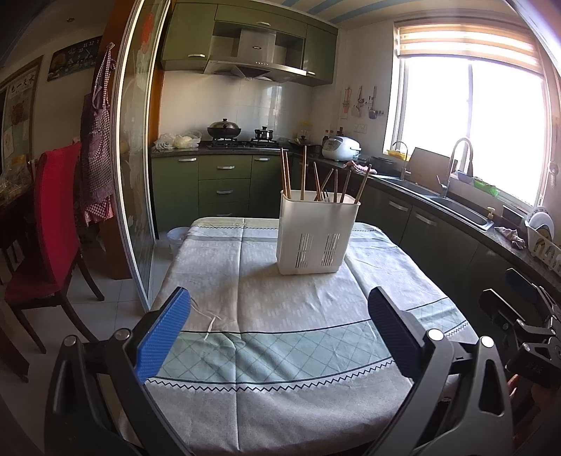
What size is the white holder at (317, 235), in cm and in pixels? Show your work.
Real size ≈ 14.0 cm
Edges: (278, 231), (350, 236)
Size in the image = sqrt((350 - 278)^2 + (236 - 231)^2) = 72 px
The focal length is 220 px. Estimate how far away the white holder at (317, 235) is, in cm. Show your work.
Depth = focal length * real size / size in the image = 220 * 14.0 / 72 = 42.8 cm
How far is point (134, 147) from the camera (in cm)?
99.9
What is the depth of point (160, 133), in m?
1.79
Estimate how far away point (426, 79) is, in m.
1.13
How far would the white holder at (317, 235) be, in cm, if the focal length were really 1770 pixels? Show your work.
Depth = focal length * real size / size in the image = 1770 * 14.0 / 72 = 344.2 cm
